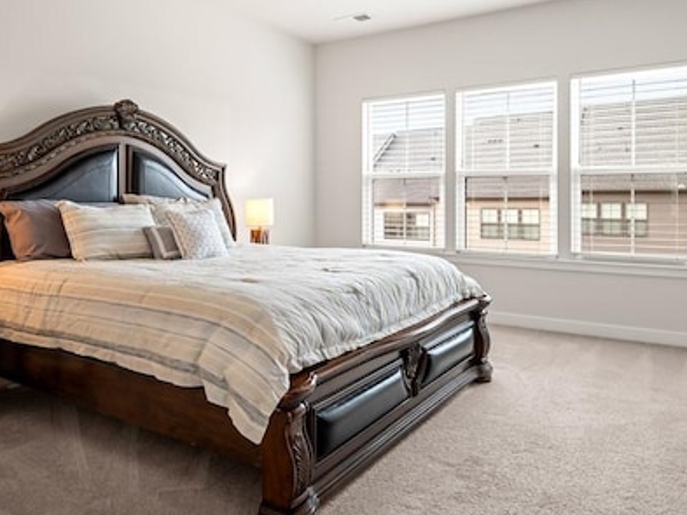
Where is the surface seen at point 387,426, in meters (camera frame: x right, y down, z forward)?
(0.19, 0.77, 2.69)

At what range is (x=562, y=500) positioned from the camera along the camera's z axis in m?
2.33

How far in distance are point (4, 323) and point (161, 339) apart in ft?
4.17

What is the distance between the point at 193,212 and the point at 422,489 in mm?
2368

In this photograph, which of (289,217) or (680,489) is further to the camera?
(289,217)

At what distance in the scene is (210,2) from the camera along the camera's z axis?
4853 mm

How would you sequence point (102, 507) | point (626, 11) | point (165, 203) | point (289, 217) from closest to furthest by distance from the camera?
point (102, 507), point (165, 203), point (626, 11), point (289, 217)

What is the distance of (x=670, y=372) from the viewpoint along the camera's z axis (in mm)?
4026

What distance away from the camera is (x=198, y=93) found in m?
4.85

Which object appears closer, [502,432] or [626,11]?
[502,432]

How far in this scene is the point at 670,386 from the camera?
373 cm

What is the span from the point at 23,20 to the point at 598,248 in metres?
4.76

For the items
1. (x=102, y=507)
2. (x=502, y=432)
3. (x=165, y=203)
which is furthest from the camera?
(x=165, y=203)

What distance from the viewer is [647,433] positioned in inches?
118

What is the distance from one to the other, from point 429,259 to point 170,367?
5.91 ft

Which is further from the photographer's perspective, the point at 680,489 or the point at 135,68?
the point at 135,68

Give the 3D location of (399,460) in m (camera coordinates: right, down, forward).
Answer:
(0.24, 0.90, 2.63)

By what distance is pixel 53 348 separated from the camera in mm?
2745

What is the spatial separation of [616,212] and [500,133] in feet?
3.97

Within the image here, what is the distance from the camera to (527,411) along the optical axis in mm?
3256

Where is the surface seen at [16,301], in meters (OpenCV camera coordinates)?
(-1.72, 0.23, 2.91)

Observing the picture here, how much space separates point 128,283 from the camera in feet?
8.37

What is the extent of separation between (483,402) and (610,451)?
0.74m
